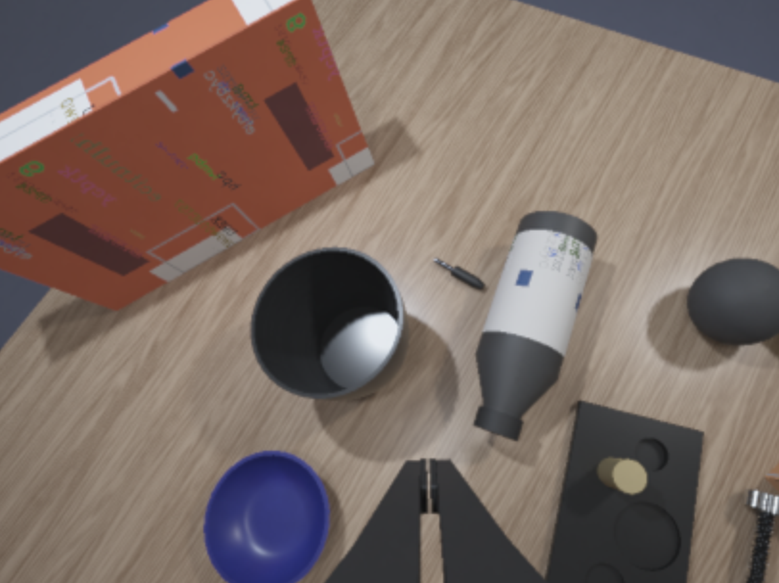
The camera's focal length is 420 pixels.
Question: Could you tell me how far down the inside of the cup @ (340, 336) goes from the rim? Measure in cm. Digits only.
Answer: 7.8

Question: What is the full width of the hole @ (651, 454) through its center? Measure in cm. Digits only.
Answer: 2.1

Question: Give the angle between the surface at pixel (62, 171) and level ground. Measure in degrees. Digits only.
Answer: 90

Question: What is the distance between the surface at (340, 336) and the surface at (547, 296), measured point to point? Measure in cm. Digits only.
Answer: 15.9

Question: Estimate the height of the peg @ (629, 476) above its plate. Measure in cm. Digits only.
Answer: 3.4

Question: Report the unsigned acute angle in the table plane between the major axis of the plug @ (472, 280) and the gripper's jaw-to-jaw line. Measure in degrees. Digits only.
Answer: 36

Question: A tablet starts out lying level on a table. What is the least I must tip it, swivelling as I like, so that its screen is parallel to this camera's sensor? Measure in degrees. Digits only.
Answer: 23

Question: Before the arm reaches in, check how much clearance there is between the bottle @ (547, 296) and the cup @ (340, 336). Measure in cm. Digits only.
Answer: 4.5

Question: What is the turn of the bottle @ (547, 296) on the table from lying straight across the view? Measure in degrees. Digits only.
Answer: 69

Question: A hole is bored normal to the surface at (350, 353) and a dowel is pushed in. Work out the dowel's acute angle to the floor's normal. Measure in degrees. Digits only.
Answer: 0

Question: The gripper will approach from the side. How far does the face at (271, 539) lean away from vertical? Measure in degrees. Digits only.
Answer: 88

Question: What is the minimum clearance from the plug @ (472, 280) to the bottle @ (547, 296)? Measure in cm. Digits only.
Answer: 1.7

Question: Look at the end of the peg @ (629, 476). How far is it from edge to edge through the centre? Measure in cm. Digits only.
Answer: 1.8

